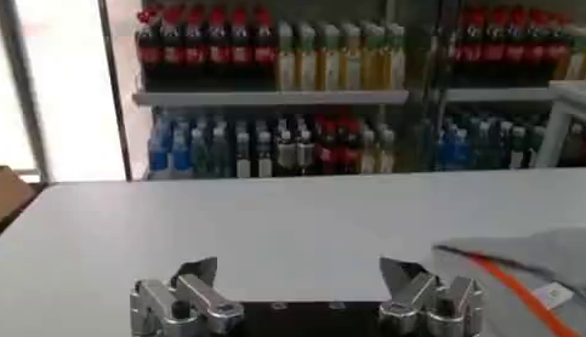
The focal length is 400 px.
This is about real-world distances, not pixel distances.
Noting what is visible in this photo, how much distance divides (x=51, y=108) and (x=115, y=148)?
34.3 centimetres

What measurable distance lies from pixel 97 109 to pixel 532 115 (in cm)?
189.0

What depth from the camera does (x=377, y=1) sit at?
5.172ft

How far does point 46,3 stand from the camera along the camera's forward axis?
1677mm

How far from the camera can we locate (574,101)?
1166 millimetres

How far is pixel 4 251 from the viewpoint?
41.2cm

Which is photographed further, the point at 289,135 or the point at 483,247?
the point at 289,135

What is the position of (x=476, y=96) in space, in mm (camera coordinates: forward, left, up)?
(1359, -611, 242)

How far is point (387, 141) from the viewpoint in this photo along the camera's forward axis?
140.6cm

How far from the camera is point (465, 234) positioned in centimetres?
46.7

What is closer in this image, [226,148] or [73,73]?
[226,148]

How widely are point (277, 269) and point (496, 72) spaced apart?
4.210 ft

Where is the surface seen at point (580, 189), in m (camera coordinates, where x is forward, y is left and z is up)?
(0.575, -0.403, -0.030)

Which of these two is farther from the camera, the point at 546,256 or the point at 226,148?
the point at 226,148

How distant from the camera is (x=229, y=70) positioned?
1270 millimetres

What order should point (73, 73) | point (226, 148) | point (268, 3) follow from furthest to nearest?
point (73, 73)
point (268, 3)
point (226, 148)

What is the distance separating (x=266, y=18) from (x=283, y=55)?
0.410 ft

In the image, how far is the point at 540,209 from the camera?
1.718 feet

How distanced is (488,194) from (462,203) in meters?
0.050

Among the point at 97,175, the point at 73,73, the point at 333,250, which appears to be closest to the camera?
the point at 333,250

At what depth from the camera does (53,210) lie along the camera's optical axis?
1.611 ft

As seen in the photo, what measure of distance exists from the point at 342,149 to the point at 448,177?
80.2 centimetres

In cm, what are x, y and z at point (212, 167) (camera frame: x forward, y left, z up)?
(137.7, 27.9, 0.2)
